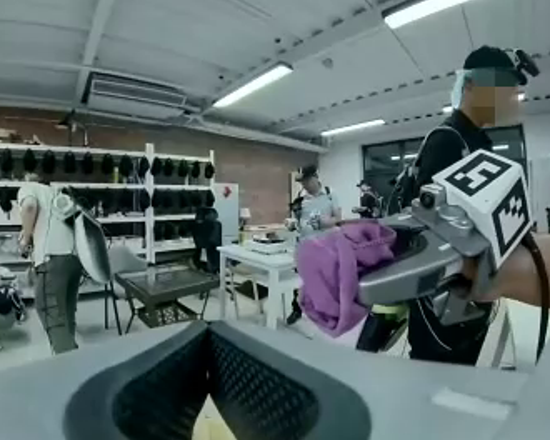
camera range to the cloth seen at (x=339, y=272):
0.21 m
